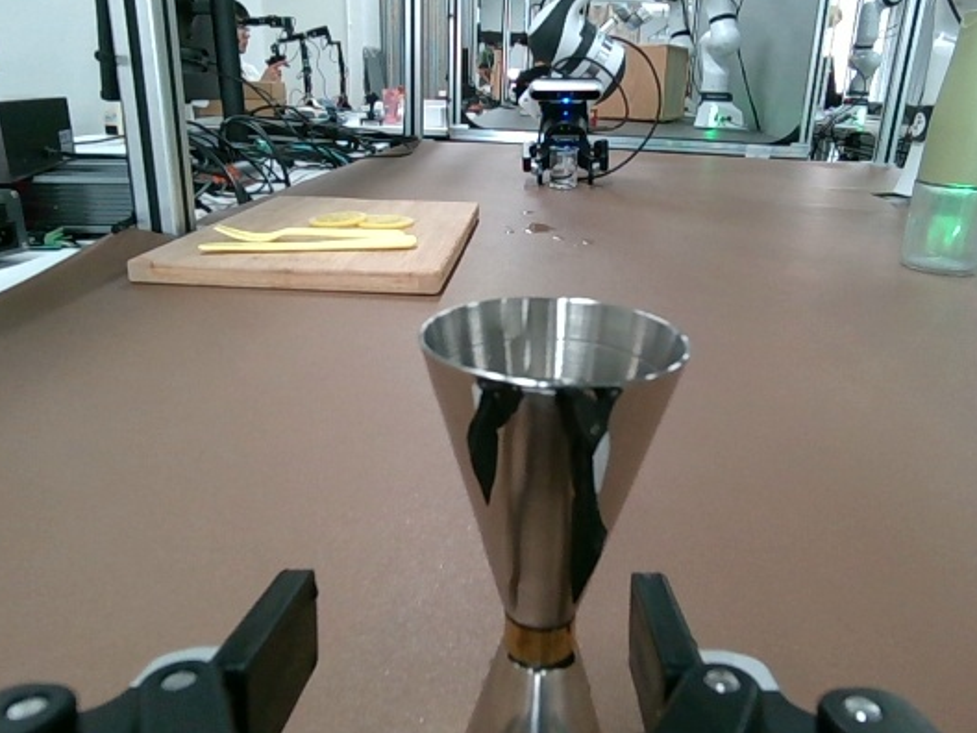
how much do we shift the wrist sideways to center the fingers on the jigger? 0.015 m right, approximately.
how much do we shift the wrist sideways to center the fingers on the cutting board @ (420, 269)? 0.065 m left, approximately.
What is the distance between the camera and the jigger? 0.106 m from the camera.
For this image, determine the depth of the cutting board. It's about 0.547 m away.
